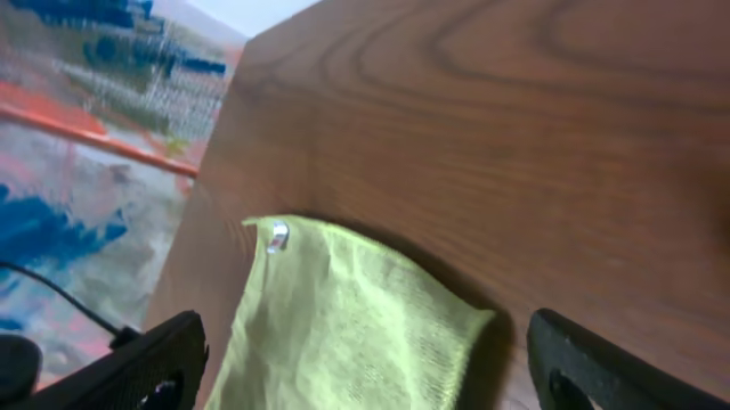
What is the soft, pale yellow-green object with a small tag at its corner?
It is a piece of cloth, such as a towel or cleaning cloth.
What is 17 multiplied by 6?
102
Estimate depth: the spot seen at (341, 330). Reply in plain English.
The z-distance from the camera to the spot seen at (341, 330) is 25.7 centimeters.
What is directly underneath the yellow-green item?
a brown wooden surface
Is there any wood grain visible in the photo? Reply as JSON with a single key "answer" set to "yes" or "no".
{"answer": "yes"}
